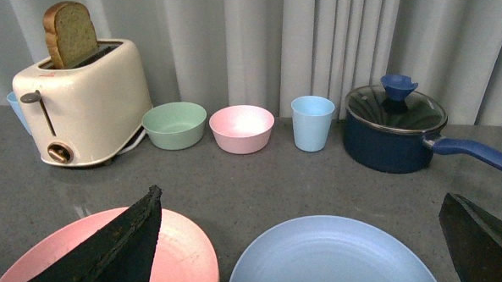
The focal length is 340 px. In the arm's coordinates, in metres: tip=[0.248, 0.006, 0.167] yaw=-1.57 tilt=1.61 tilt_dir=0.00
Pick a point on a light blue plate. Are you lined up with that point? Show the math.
Light blue plate: at (339, 280)
Where the gripper would land if it went straight down: below the picture
Offset right in the picture ≈ 0.061 m
Offset up in the picture ≈ 0.179 m
Picture right, in the arm's axes = (cos(yaw), sin(yaw)) = (cos(-1.57), sin(-1.57)) = (0.001, -1.000)
Picture up, in the arm's axes = (-sin(yaw), cos(yaw)) = (1.000, 0.001)
Move = offset right * picture right + offset up * picture up = 0.061 * (0.001, -1.000) + 0.179 * (1.000, 0.001) = (0.179, -0.061) m
Goal = tip + move = (0.248, 0.006) + (0.179, -0.061) = (0.427, -0.055) m
Distance to move = sqrt(0.179^2 + (-0.061)^2) = 0.189 m
Lined up (within 0.02 m)? 0.189 >= 0.02, so no
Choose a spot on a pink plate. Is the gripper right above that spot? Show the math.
Pink plate: at (183, 257)
Where the gripper would land if it went straight down: below the picture
Offset right in the picture ≈ -0.120 m
Offset up in the picture ≈ 0.203 m
Picture right, in the arm's axes = (cos(yaw), sin(yaw)) = (cos(-1.57), sin(-1.57)) = (0.001, -1.000)
Picture up, in the arm's axes = (-sin(yaw), cos(yaw)) = (1.000, 0.001)
Move = offset right * picture right + offset up * picture up = -0.120 * (0.001, -1.000) + 0.203 * (1.000, 0.001) = (0.203, 0.120) m
Goal = tip + move = (0.248, 0.006) + (0.203, 0.120) = (0.451, 0.126) m
Distance to move = sqrt(0.203^2 + 0.120^2) = 0.236 m
Lined up (within 0.02 m)? 0.236 >= 0.02, so no
